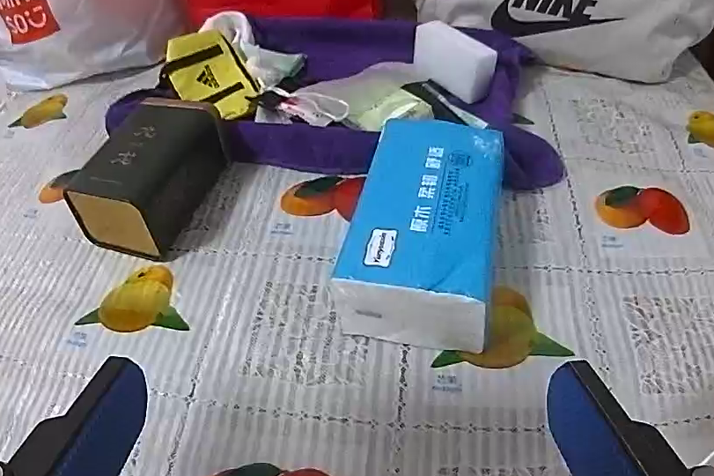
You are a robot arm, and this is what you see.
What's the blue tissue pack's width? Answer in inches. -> Around 3.3 inches
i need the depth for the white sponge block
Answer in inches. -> Around 18.8 inches
